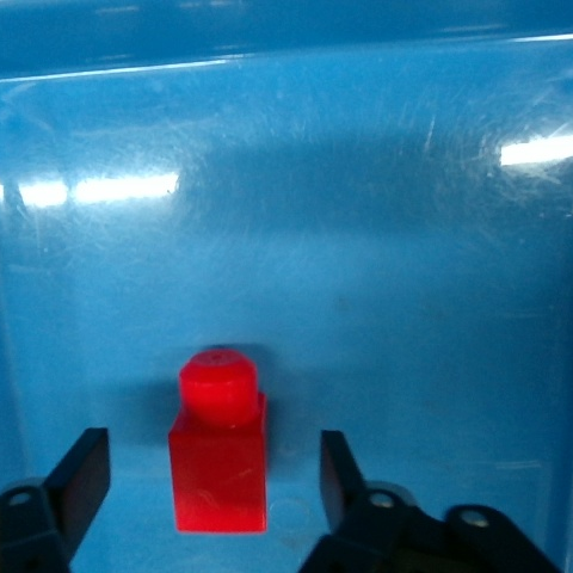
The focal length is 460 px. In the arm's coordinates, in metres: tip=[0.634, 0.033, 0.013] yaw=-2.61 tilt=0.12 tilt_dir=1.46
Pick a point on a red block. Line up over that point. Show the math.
Red block: pixel (219, 429)
Spot straight below the gripper: (213, 466)
Error right in the image ≈ 0.003 m
Error up in the image ≈ 0.021 m
Image right, in the arm's axes = (cos(yaw), sin(yaw)) = (cos(-2.61), sin(-2.61)) = (-0.862, -0.507)
Image up, in the arm's axes = (-sin(yaw), cos(yaw)) = (0.507, -0.862)
Move = error right × image right + error up × image up = 0.003 × (-0.862, -0.507) + 0.021 × (0.507, -0.862) = (0.008, -0.020) m
New position = tip + move = (0.634, 0.033) + (0.008, -0.020) = (0.642, 0.013) m
Distance to move = √(0.008² + (-0.020)²) = 0.022 m
Lined up before moving (within 0.02 m)? 0.022 ≥ 0.02, so no
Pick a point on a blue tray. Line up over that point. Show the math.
Blue tray: pixel (359, 193)
Spot straight below the gripper: (213, 466)
Error right in the image ≈ 0.050 m
Error up in the image ≈ 0.095 m
Image right, in the arm's axes = (cos(yaw), sin(yaw)) = (cos(-2.61), sin(-2.61)) = (-0.862, -0.507)
Image up, in the arm's axes = (-sin(yaw), cos(yaw)) = (0.507, -0.862)
Move = error right × image right + error up × image up = 0.050 × (-0.862, -0.507) + 0.095 × (0.507, -0.862) = (0.005, -0.107) m
New position = tip + move = (0.634, 0.033) + (0.005, -0.107) = (0.639, -0.074) m
Distance to move = √(0.005² + (-0.107)²) = 0.107 m
Lined up before moving (within 0.02 m)? 0.107 ≥ 0.02, so no
